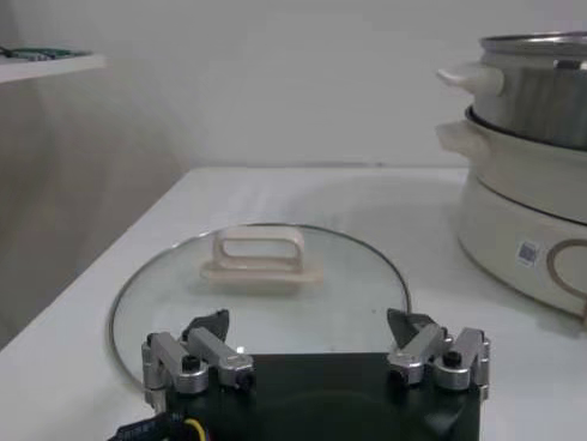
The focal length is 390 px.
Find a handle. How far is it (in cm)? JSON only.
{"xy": [474, 77], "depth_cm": 35.4}
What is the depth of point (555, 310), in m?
0.352
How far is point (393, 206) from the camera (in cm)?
56.6
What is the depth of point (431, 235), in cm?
48.5
